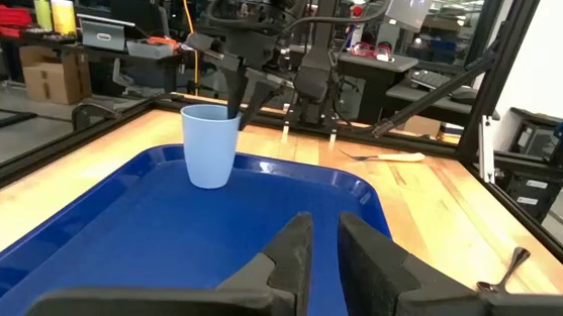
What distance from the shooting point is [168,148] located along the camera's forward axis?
0.52m

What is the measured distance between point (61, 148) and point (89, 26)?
5.394 ft

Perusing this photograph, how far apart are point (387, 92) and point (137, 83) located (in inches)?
78.63

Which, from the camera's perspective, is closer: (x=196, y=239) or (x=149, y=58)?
(x=196, y=239)

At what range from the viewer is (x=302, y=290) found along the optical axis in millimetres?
67

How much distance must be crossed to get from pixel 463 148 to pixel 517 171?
13.8 centimetres

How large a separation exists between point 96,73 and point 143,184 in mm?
2970

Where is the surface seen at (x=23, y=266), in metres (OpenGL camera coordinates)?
(-0.219, -0.092, -0.281)

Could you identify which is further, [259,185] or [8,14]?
[8,14]

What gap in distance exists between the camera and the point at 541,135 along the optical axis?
10.054 ft

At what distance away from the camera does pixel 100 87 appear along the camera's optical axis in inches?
117.96

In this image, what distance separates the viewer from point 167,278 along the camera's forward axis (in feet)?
0.99

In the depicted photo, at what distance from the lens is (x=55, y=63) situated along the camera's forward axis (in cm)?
290.3

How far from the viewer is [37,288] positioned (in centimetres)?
27.4

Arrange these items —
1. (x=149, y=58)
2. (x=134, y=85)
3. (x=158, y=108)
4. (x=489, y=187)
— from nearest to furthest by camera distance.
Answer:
(x=489, y=187) → (x=158, y=108) → (x=149, y=58) → (x=134, y=85)

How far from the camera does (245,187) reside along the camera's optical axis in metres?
0.48

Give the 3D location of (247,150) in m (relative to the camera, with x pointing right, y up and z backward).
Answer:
(-0.064, 0.013, -0.619)

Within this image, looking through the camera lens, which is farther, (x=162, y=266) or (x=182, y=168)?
(x=182, y=168)

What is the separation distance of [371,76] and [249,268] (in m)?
1.21

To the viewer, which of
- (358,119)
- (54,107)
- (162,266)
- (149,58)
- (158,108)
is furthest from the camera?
(54,107)

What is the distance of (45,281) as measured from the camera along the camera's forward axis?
282 mm

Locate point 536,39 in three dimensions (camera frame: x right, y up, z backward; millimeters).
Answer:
(2341, 1087, -2932)

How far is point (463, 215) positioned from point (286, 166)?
29.2 cm
